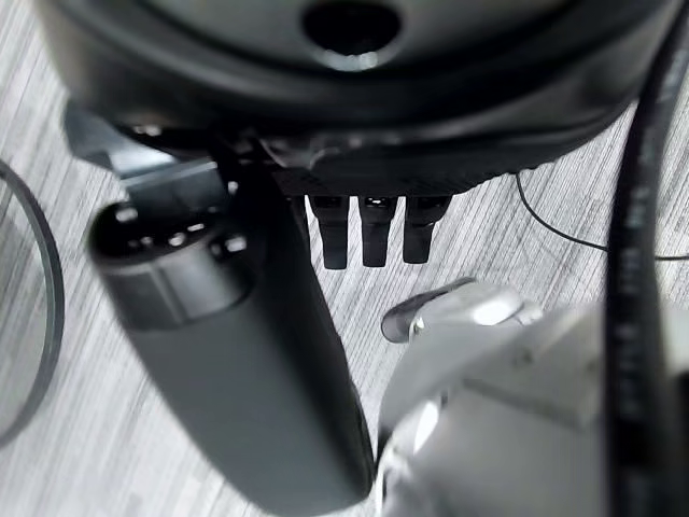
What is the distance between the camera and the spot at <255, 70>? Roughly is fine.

about 5 cm

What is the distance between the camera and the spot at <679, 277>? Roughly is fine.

about 54 cm

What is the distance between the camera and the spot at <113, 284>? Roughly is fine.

about 6 cm

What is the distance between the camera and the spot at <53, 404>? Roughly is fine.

about 64 cm

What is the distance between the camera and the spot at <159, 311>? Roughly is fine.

about 6 cm

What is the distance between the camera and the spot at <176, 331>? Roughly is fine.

about 6 cm

